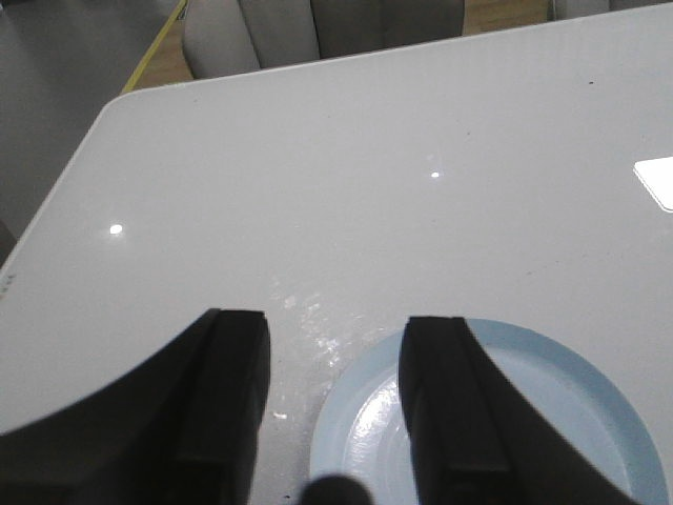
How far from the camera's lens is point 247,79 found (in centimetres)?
73.9

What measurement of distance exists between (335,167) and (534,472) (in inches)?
19.10

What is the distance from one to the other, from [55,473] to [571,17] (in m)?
0.888

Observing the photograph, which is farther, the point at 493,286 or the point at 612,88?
the point at 612,88

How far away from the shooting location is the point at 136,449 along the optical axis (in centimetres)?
6.9

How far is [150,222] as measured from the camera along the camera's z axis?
520 mm

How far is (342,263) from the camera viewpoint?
1.430ft

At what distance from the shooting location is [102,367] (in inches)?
15.39

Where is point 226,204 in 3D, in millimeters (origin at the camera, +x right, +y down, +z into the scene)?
(-112, -25, 523)

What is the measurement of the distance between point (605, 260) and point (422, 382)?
14.15 inches

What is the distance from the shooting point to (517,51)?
67.6 cm

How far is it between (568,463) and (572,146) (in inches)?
19.39

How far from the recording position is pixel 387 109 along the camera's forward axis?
616 millimetres

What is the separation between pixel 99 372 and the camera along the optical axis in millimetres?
388

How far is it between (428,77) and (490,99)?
0.097 m

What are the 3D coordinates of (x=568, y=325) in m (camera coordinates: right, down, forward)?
(0.160, 0.067, 0.359)

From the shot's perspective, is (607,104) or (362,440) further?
(607,104)

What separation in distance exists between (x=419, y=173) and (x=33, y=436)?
469mm

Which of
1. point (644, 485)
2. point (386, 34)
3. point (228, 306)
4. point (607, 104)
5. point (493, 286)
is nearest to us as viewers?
point (644, 485)

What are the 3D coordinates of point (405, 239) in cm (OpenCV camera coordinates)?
(5.9, 0.9, 44.6)

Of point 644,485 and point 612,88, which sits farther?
point 612,88

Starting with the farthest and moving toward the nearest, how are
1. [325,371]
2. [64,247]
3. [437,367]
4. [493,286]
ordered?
1. [64,247]
2. [493,286]
3. [325,371]
4. [437,367]

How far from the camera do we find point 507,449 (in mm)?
73
